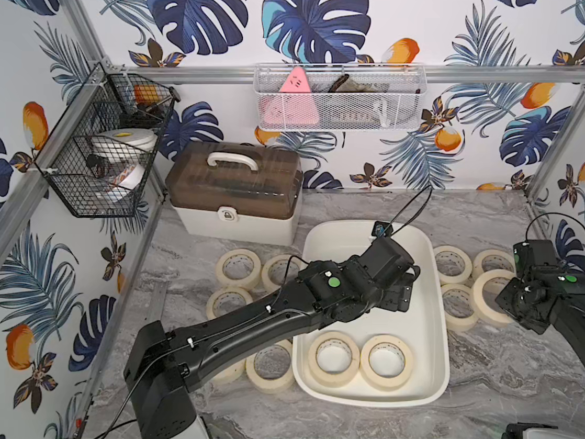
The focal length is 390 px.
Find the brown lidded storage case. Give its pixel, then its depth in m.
(252, 194), 1.009 m
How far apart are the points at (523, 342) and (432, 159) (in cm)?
56.2
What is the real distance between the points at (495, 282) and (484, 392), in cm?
24.0
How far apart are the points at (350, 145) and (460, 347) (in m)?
0.617
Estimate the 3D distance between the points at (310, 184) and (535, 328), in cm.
76.1
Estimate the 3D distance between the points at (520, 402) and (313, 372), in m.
0.452
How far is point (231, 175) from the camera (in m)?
0.975
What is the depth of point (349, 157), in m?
1.174
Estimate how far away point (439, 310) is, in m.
0.880
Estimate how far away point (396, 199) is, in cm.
121.7
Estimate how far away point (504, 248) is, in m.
1.094
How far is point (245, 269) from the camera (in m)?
1.049
